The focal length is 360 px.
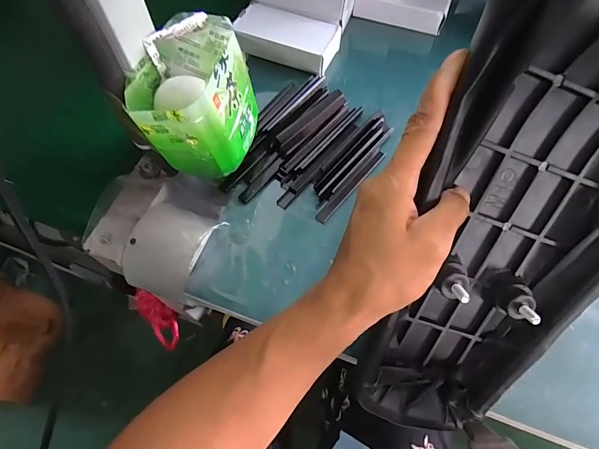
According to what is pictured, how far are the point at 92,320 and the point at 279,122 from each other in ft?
3.239

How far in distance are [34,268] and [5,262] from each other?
0.613ft

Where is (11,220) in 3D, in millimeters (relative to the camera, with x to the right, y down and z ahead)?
(-709, -10, 893)

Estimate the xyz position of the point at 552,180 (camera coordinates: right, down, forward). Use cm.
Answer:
(16.1, -2.8, 23.0)

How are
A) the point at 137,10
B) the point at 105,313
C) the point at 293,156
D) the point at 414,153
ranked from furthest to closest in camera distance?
the point at 105,313, the point at 293,156, the point at 137,10, the point at 414,153

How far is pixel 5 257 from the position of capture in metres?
1.280

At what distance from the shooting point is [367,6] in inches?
19.69

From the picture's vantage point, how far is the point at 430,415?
0.275 metres

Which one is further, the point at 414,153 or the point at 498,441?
the point at 498,441

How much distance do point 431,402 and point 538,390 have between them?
95 millimetres

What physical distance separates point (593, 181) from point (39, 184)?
53.77 inches

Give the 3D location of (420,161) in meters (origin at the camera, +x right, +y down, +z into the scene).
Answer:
(0.066, -0.034, 0.196)

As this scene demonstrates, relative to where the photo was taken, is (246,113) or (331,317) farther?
(246,113)

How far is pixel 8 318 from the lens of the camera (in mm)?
877

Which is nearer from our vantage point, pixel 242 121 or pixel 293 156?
pixel 242 121

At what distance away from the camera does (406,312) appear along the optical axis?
0.845 feet

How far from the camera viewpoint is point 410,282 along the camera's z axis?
0.194 meters

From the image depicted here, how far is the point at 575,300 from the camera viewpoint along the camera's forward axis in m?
0.237

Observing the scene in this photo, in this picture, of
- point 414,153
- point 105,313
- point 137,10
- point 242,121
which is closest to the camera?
point 414,153

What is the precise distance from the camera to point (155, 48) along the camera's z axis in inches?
11.63

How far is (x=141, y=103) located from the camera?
0.307 m

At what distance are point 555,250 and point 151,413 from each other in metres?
0.290

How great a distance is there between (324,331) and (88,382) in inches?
48.23
